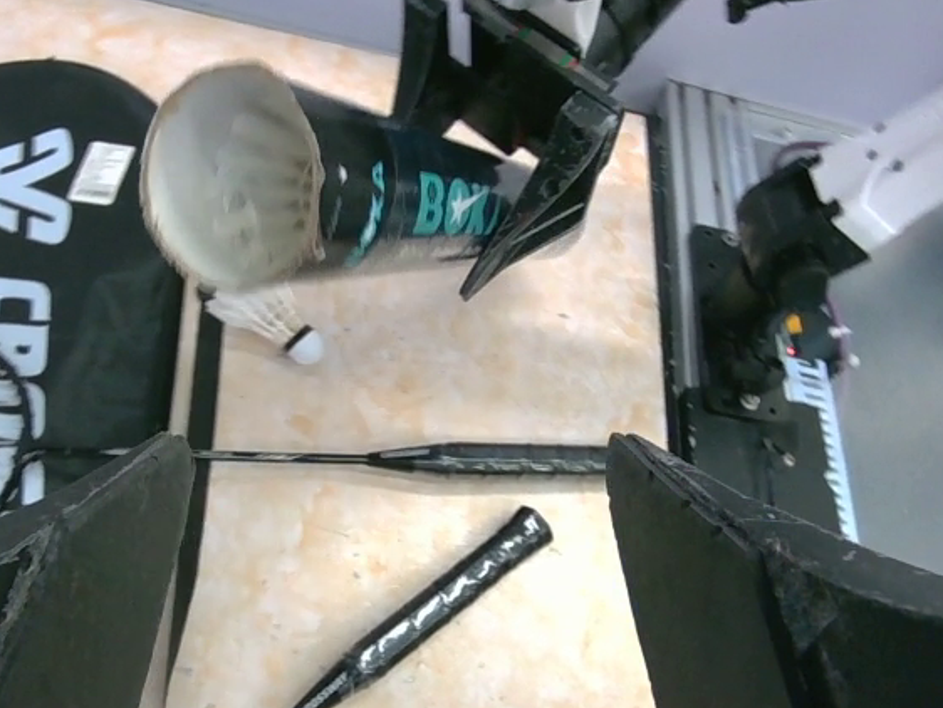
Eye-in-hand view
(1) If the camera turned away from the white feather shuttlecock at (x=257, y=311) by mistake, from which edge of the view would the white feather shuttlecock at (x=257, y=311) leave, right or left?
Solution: Left.
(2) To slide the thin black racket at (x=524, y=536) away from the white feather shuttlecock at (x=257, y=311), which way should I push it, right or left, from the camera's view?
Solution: Right.
